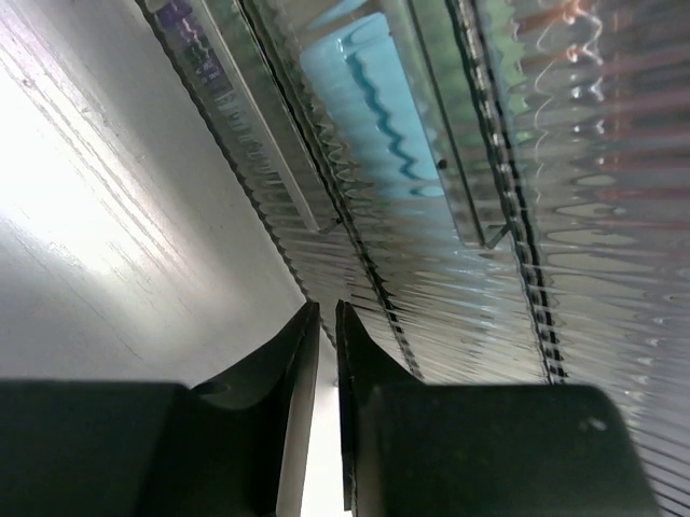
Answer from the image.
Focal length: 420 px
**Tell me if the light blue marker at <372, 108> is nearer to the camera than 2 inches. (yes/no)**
No

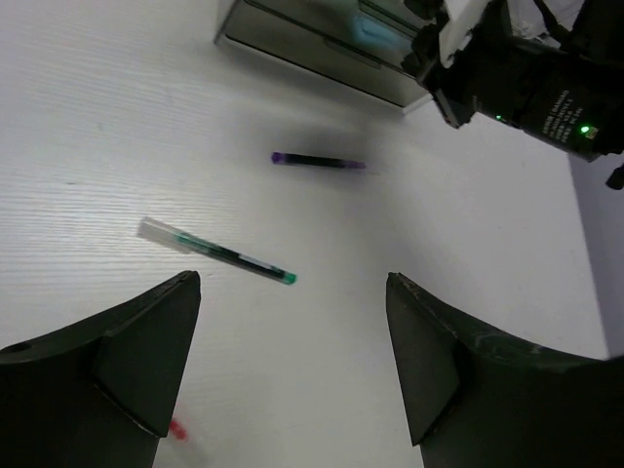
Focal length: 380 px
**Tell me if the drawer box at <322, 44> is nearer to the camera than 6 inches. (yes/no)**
No

